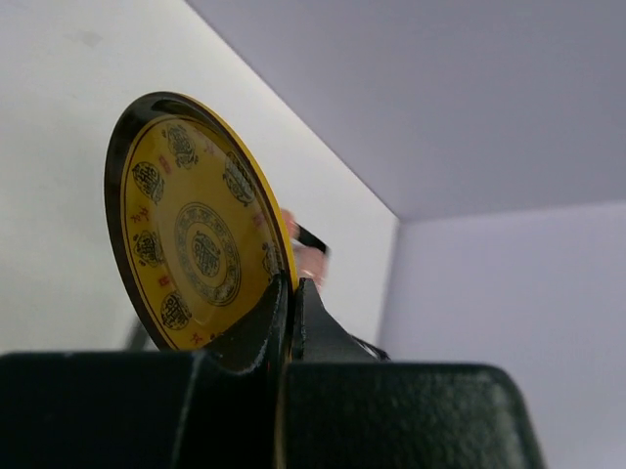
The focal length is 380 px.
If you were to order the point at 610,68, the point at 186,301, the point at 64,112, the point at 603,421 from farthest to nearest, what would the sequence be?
the point at 603,421 > the point at 610,68 > the point at 64,112 > the point at 186,301

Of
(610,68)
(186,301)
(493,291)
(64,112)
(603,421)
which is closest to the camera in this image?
(186,301)

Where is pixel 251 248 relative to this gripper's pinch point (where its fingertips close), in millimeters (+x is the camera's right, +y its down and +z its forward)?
(-20, -13, 20)

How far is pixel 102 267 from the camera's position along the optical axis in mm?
504

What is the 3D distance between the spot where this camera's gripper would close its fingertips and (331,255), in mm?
740

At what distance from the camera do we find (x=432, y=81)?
67.0 centimetres

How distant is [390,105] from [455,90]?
12.2 centimetres

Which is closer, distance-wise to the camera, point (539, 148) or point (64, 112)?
point (64, 112)

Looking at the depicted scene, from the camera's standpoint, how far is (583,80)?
1.971 ft

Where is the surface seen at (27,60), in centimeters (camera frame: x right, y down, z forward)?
(-34.1, -21.3, 45.5)

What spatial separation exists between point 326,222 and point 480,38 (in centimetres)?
46.2

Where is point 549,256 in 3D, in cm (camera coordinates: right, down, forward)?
(55.7, 4.6, 89.0)

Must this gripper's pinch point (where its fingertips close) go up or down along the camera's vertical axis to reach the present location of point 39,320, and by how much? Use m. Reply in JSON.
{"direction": "down", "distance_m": 0.081}

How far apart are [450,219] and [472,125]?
1.281 ft

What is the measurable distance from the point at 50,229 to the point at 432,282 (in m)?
0.882

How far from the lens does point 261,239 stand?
0.534ft

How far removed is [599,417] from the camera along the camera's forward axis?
28.43 inches

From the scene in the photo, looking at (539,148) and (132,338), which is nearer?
(132,338)

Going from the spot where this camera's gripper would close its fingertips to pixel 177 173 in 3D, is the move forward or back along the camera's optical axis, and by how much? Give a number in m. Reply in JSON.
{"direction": "forward", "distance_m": 0.041}

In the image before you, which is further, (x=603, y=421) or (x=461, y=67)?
(x=603, y=421)

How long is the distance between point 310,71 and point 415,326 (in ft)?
2.255

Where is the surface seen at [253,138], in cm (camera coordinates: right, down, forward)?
(-11.0, -18.8, 72.7)

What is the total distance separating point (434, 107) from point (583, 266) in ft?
1.623

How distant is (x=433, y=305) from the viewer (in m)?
1.015

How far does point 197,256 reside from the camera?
0.652ft

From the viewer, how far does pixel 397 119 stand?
2.549 ft

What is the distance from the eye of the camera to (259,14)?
2.045ft
